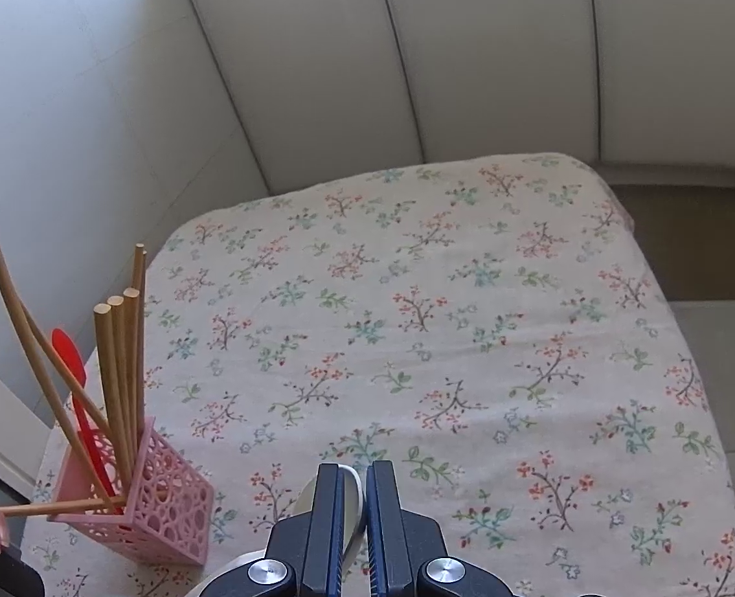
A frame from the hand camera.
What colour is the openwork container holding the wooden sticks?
Pink.
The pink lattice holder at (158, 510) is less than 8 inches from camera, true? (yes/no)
no
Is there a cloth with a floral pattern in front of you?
Yes, there is.
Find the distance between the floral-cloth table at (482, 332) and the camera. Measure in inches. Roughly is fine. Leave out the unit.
16
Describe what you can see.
Your gripper is over a surface covered with a floral cloth, and on the left a pink lattice holder contains wooden sticks and a red utensil, with a pale panelled surface behind.
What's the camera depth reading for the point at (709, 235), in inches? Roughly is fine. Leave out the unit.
33
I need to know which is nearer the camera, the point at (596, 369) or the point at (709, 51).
point at (596, 369)
